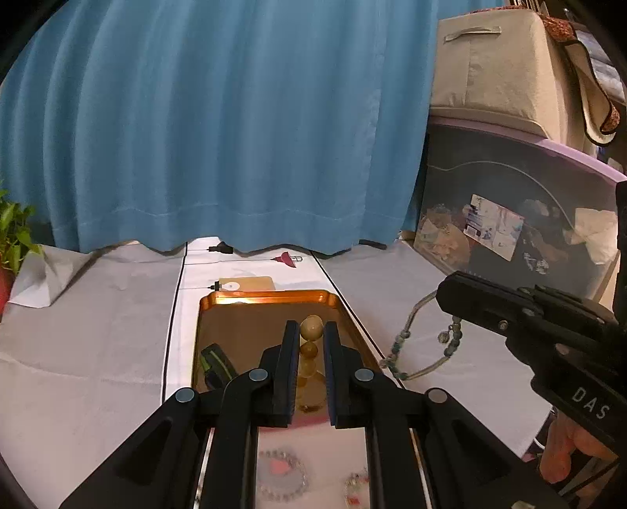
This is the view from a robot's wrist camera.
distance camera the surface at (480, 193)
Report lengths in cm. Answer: approx. 46.9 cm
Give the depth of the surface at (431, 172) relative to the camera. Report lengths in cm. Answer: approx. 62.9 cm
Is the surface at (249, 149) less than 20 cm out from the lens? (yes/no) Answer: no
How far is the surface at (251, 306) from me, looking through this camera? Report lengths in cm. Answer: approx. 42.3 cm
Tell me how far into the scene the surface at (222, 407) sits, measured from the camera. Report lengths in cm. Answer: approx. 6.2 cm
